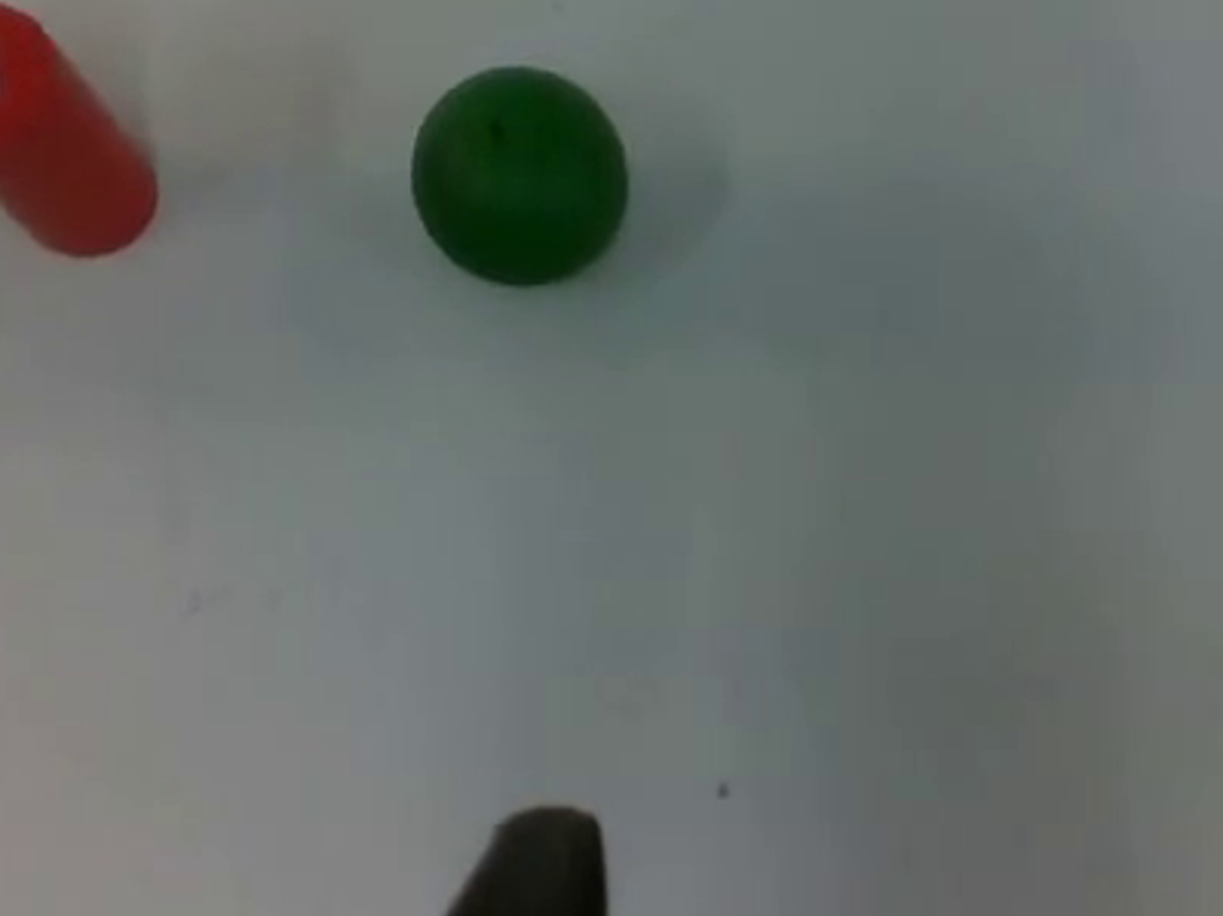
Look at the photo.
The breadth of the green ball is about 4.3 centimeters.
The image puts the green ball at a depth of 36.4 centimeters.
